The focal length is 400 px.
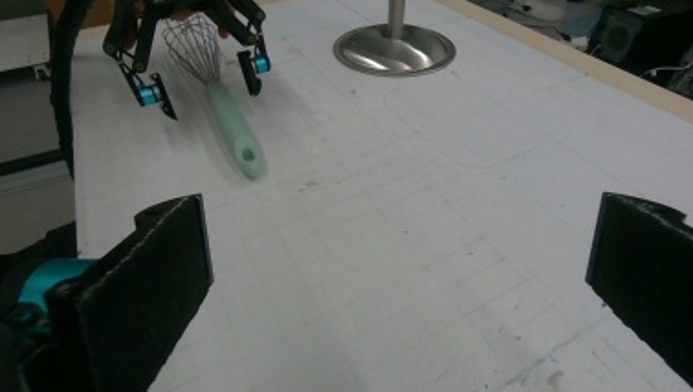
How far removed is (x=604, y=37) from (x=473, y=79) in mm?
1462

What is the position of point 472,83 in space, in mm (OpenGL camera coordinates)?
(134, 120, -419)

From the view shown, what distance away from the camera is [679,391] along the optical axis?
0.192 metres

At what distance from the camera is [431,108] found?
38.5 cm

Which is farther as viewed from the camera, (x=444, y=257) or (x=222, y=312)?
(x=444, y=257)

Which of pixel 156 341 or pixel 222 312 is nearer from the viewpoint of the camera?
pixel 156 341

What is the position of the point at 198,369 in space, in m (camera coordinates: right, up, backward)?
(-0.076, -0.089, -0.207)

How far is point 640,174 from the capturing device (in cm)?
30.7

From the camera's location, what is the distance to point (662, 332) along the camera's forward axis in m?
0.071

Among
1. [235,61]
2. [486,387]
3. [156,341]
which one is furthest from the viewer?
[235,61]

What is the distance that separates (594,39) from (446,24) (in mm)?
1337

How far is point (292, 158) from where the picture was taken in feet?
1.092

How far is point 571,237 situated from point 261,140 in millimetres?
256

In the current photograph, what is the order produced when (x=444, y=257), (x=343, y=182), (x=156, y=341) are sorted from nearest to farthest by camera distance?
(x=156, y=341) → (x=444, y=257) → (x=343, y=182)

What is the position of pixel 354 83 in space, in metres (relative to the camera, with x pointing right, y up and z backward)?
(0.009, 0.121, -0.425)

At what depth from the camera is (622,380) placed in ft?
0.642

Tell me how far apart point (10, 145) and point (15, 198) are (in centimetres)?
33.5

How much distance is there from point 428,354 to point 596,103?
0.322 m

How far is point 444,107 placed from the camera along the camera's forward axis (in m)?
0.386

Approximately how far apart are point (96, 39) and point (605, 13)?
1.675m

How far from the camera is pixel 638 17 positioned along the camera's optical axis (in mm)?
1355

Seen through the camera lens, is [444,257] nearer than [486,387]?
No

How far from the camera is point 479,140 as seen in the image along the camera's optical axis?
0.346m
